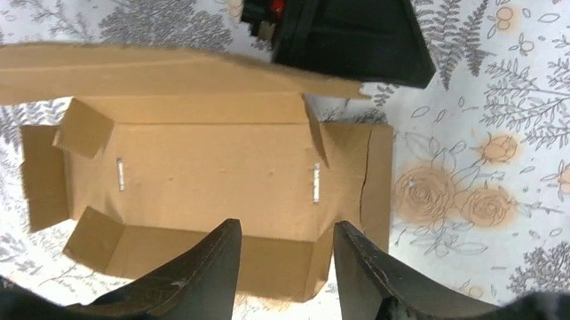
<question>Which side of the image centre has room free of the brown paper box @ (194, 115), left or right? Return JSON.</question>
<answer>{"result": "right"}</answer>
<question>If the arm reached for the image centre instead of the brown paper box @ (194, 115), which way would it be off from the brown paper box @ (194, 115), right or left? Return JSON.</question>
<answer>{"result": "right"}</answer>
